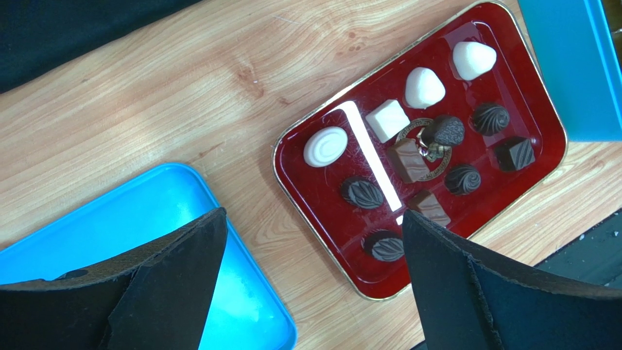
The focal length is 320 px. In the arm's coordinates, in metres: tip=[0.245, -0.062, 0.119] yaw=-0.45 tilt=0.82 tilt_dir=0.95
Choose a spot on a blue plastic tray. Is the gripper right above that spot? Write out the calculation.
Blue plastic tray: at (165, 198)
Spot straight below the gripper: (292, 193)
Error right in the picture ≈ -0.097 m
Error up in the picture ≈ -0.004 m
Picture right, in the arm's axes = (cos(yaw), sin(yaw)) = (cos(-0.45), sin(-0.45)) = (0.900, -0.435)
Picture up, in the arm's axes = (-sin(yaw), cos(yaw)) = (0.435, 0.900)
Move = error right · picture right + error up · picture up = -0.097 · (0.900, -0.435) + (-0.004) · (0.435, 0.900) = (-0.089, 0.039) m
New position = tip + move = (0.245, -0.062) + (-0.089, 0.039) = (0.156, -0.023) m
Length of the move = √((-0.089)² + 0.039²) = 0.097 m
Lined up (within 0.02 m)? 0.097 ≥ 0.02, so no
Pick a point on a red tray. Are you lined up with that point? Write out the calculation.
Red tray: at (508, 86)
Spot straight below the gripper: (292, 193)
Error right in the picture ≈ 0.198 m
Error up in the picture ≈ 0.093 m
Picture right, in the arm's axes = (cos(yaw), sin(yaw)) = (cos(-0.45), sin(-0.45)) = (0.900, -0.435)
Picture up, in the arm's axes = (-sin(yaw), cos(yaw)) = (0.435, 0.900)
Move = error right · picture right + error up · picture up = 0.198 · (0.900, -0.435) + 0.093 · (0.435, 0.900) = (0.219, -0.002) m
New position = tip + move = (0.245, -0.062) + (0.219, -0.002) = (0.464, -0.064) m
Length of the move = √(0.219² + (-0.002)²) = 0.219 m
Lined up (within 0.02 m)? 0.219 ≥ 0.02, so no
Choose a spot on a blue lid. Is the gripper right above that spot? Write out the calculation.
Blue lid: at (566, 23)
Spot straight below the gripper: (292, 193)
Error right in the picture ≈ 0.222 m
Error up in the picture ≈ 0.140 m
Picture right, in the arm's axes = (cos(yaw), sin(yaw)) = (cos(-0.45), sin(-0.45)) = (0.900, -0.435)
Picture up, in the arm's axes = (-sin(yaw), cos(yaw)) = (0.435, 0.900)
Move = error right · picture right + error up · picture up = 0.222 · (0.900, -0.435) + 0.140 · (0.435, 0.900) = (0.261, 0.029) m
New position = tip + move = (0.245, -0.062) + (0.261, 0.029) = (0.506, -0.033) m
Length of the move = √(0.261² + 0.029²) = 0.263 m
Lined up (within 0.02 m)? 0.263 ≥ 0.02, so no
